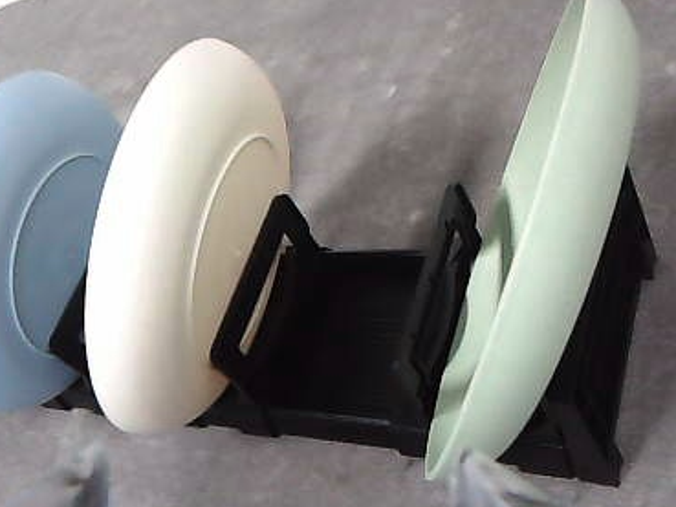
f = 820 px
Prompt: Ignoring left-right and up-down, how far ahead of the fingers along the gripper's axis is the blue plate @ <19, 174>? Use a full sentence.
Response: Along where the gripper points, the separation between its tips and the blue plate @ <19, 174> is 31.4 cm.

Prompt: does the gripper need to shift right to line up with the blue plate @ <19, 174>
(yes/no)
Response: No

